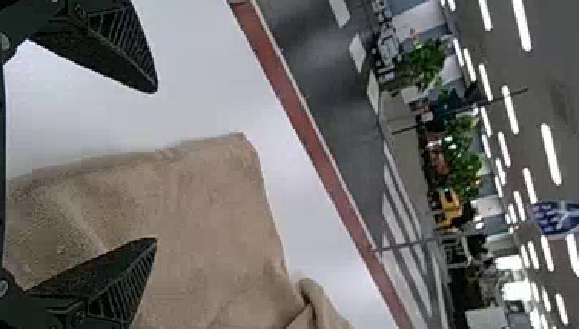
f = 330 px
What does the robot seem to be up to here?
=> Handling or folding a cloth
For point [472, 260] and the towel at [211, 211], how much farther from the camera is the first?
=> 7.95 metres
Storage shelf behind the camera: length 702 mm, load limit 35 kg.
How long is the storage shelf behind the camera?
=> The storage shelf is 702 mm long.
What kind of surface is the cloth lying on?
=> A smooth white tabletop
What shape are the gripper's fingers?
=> They are wedge-shaped, narrowing towards their tips.
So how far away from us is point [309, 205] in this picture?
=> 0.60 metres
